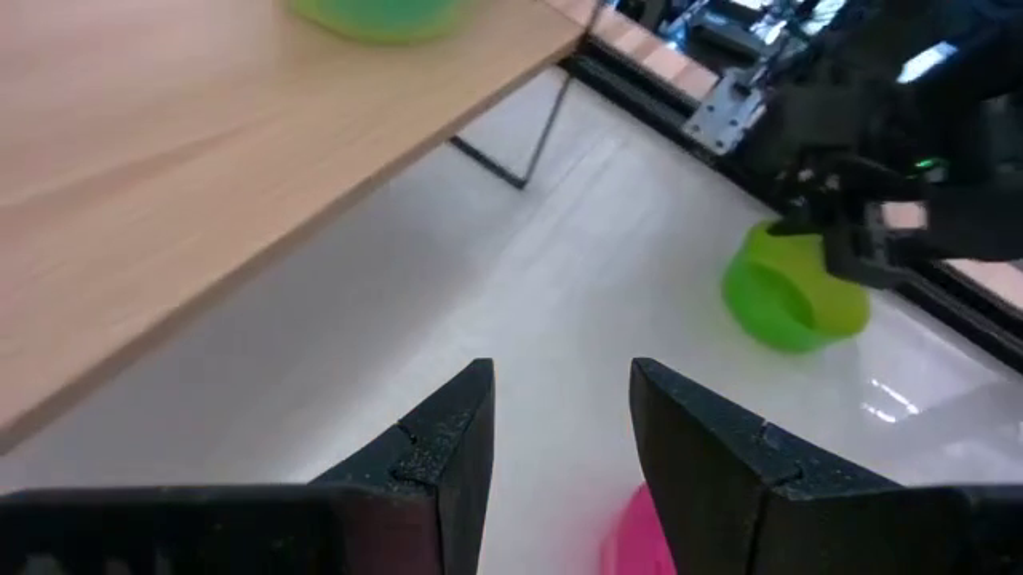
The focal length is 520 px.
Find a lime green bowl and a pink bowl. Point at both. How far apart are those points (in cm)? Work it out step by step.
Lime green bowl: pixel (801, 310), depth ≈ 47.1 cm
Pink bowl: pixel (633, 550), depth ≈ 31.1 cm
Gap in the image plane ≈ 23.6 cm
Depth gap = 47.1 - 31.1 = 16.0 cm
Distance = √(gap in the image plane² + depth gap²) = √(23.6² + 16.0²) = 28.5 cm
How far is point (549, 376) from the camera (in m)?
0.369
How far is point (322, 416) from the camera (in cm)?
30.7
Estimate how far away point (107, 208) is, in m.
0.174
